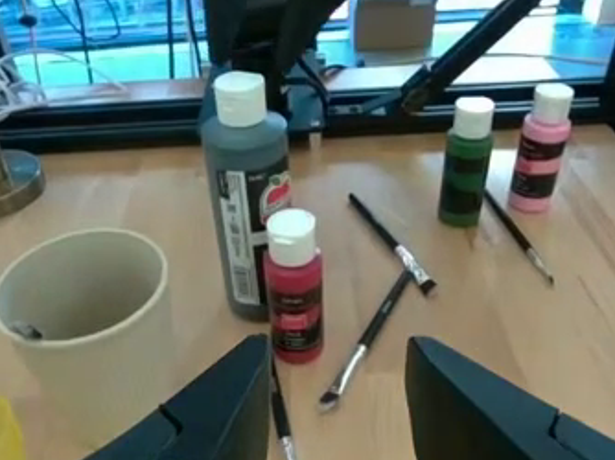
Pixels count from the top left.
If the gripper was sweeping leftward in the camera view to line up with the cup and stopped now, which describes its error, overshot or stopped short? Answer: stopped short
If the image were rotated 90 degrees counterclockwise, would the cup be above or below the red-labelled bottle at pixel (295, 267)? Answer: below
